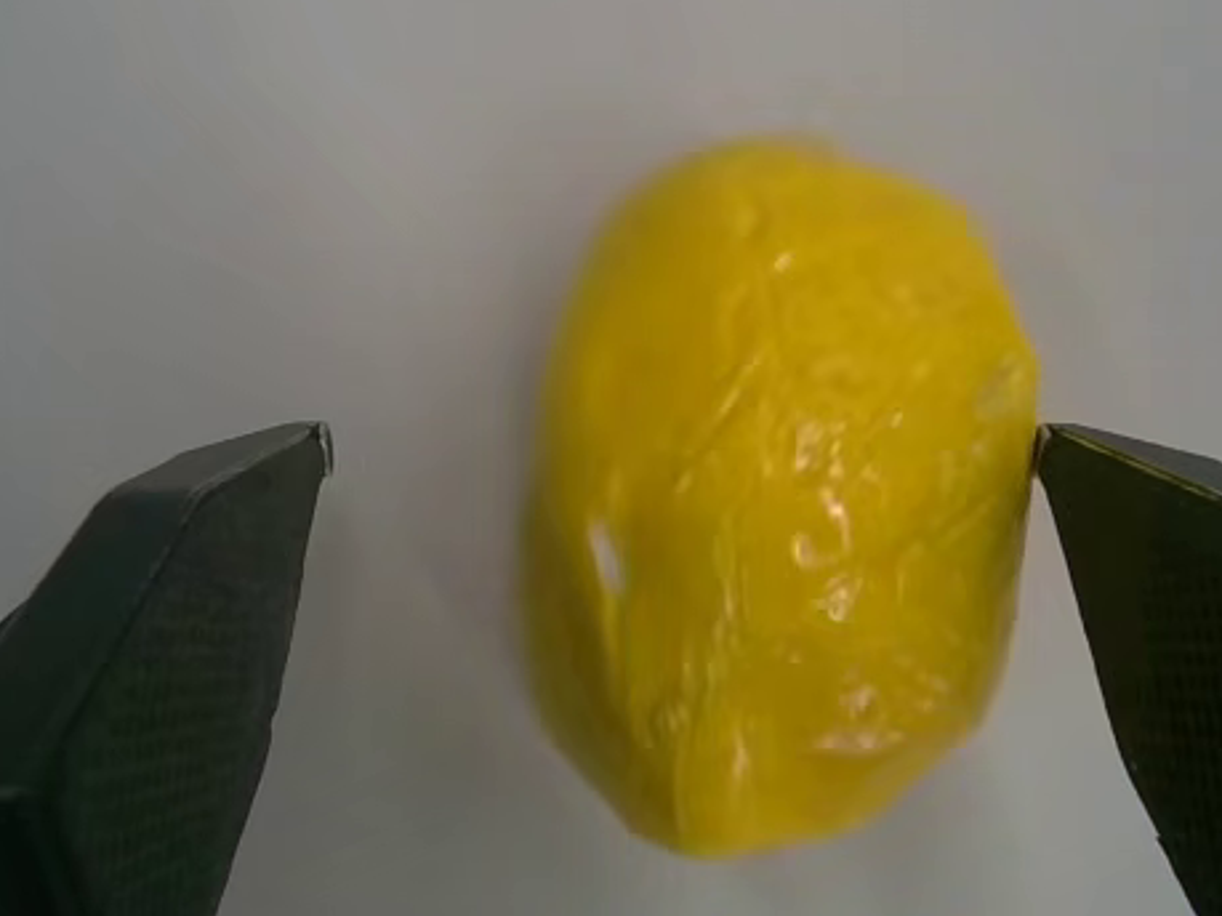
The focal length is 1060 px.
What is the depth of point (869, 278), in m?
0.09
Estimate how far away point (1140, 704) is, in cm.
8.0
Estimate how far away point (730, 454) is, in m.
0.08
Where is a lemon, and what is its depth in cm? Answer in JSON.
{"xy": [776, 517], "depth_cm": 8.2}
